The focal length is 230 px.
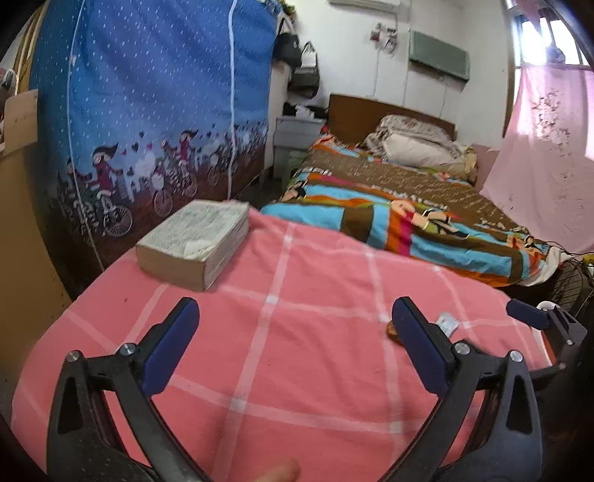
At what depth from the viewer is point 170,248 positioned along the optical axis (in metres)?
0.196

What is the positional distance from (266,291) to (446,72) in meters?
2.795

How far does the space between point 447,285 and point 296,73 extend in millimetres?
2440

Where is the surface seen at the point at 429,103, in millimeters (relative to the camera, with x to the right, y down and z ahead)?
(1481, -1447, 1835)

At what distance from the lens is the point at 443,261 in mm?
503

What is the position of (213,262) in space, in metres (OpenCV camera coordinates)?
(-0.075, 0.025, 0.207)

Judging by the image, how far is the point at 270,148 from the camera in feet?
6.271

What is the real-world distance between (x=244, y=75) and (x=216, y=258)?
1.188m

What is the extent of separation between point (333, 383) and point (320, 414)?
0.087 ft

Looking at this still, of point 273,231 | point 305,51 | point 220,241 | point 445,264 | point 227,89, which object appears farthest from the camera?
point 305,51

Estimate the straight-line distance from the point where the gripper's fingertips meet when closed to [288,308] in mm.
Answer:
67

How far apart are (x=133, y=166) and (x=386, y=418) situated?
2.423 ft

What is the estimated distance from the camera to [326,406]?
11.8 centimetres

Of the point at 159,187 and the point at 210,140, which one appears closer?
the point at 159,187

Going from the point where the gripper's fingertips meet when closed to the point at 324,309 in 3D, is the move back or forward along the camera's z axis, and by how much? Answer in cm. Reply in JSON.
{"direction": "forward", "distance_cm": 6.4}

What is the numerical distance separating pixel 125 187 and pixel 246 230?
48.7cm

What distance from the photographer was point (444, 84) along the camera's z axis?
1665 mm

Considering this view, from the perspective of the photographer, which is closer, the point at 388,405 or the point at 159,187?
the point at 388,405

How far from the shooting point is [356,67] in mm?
1854

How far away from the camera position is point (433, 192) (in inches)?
42.48

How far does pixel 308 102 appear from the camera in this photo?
2.151 m

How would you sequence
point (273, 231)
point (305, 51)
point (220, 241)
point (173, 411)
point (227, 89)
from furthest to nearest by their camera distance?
point (305, 51) > point (227, 89) > point (273, 231) > point (220, 241) > point (173, 411)

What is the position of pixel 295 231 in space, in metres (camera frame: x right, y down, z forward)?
(0.004, -0.006, 0.293)

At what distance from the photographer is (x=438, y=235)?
1.703 feet

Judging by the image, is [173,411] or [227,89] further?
[227,89]

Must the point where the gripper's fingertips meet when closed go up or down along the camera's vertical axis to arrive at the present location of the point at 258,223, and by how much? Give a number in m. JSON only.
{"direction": "up", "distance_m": 0.053}

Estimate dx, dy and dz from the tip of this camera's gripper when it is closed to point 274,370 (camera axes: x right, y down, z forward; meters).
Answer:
(-0.012, 0.059, 0.010)
